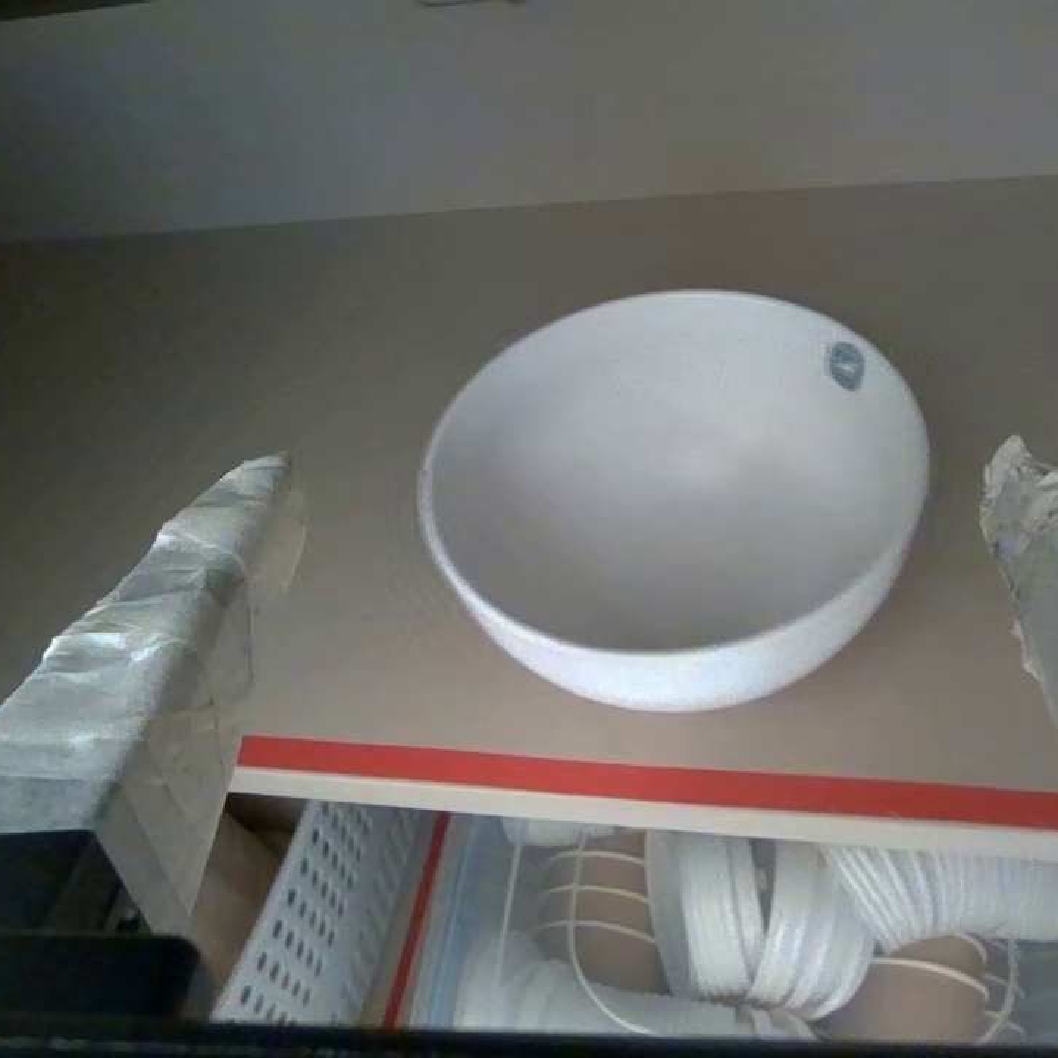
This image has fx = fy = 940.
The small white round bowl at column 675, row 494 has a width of 0.118 meters.
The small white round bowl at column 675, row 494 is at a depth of 0.277 meters.
